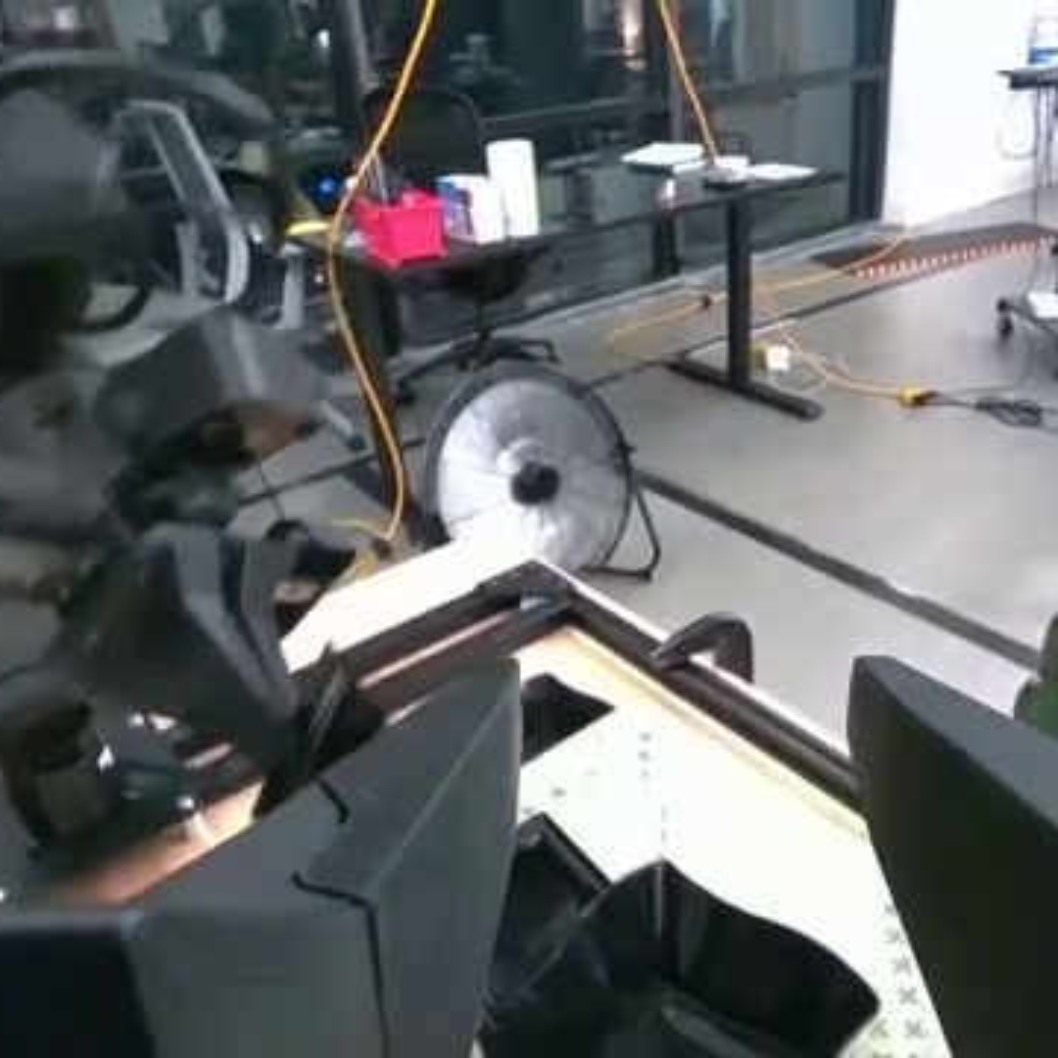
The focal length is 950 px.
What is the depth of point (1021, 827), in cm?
7.0
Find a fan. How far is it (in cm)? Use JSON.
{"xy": [527, 483], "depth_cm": 216.2}
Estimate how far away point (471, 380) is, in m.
2.072
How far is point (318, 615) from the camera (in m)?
0.792
